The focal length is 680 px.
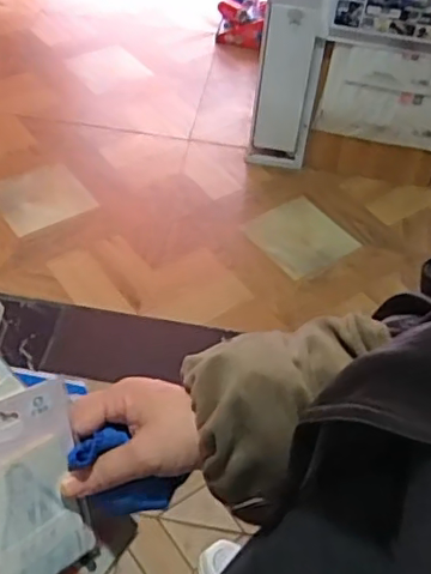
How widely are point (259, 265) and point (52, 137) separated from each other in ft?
2.659

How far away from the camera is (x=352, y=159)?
6.629ft

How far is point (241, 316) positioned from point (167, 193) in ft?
1.672

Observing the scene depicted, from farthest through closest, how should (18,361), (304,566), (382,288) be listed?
(382,288) → (18,361) → (304,566)

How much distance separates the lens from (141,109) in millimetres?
2224

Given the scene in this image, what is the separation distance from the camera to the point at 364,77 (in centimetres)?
183.8

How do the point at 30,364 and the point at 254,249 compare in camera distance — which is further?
the point at 254,249

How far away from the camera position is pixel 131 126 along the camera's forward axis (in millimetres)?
2162

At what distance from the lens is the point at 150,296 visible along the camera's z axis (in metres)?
1.717

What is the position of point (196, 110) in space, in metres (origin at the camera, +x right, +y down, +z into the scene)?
(-0.061, -0.574, 2.198)

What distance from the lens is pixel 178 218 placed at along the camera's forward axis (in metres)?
1.926

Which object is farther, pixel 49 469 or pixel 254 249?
pixel 254 249

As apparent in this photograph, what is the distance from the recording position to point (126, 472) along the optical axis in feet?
1.391

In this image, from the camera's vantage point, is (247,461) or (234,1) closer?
(247,461)

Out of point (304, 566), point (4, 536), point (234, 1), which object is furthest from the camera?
point (234, 1)

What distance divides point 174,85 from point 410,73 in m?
0.844

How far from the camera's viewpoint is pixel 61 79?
231.1 centimetres

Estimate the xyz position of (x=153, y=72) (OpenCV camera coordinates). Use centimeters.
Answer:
(-21.4, -74.2, 232.7)

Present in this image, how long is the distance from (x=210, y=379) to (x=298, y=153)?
1701 mm

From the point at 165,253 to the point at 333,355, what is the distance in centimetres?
142.7

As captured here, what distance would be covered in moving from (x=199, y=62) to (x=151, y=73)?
0.195m

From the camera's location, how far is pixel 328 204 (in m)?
1.971

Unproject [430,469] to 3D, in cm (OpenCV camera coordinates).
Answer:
(8.1, 6.9, 26.3)
